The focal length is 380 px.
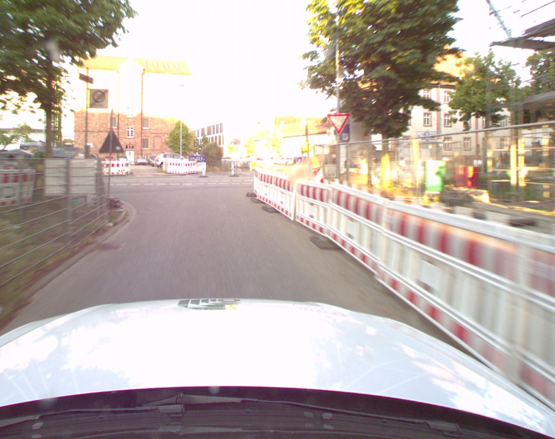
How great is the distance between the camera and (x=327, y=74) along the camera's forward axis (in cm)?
1404

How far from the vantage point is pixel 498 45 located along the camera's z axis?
13248mm

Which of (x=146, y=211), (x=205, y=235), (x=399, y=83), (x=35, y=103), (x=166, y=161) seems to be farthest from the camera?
(x=166, y=161)

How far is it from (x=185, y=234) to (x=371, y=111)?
11315 millimetres

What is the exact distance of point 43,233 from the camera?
22.7 ft

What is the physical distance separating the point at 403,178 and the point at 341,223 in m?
16.7

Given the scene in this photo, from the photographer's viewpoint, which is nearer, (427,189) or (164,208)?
(164,208)

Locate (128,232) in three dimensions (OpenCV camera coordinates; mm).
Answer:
(-3334, 314, 8215)

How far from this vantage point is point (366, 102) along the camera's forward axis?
13.5 m

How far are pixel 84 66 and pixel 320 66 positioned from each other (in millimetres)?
9241

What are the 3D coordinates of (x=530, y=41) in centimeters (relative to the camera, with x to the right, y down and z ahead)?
(774, -554, 1290)

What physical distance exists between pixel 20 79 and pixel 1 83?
1.46 ft

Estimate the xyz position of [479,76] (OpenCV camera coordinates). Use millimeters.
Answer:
(21390, -15461, 44479)

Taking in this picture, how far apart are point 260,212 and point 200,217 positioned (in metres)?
1.99

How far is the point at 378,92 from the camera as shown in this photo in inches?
530

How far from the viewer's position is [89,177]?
8.16 metres

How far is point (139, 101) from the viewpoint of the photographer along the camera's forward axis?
65121mm

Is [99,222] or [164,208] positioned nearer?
[99,222]

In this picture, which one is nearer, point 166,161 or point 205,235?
point 205,235

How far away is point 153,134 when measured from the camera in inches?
2667

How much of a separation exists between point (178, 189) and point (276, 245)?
1124cm

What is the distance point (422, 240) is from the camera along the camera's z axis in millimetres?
4184

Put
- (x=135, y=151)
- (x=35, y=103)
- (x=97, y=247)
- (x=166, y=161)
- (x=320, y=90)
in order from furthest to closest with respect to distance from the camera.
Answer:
(x=135, y=151) > (x=166, y=161) > (x=320, y=90) > (x=35, y=103) > (x=97, y=247)
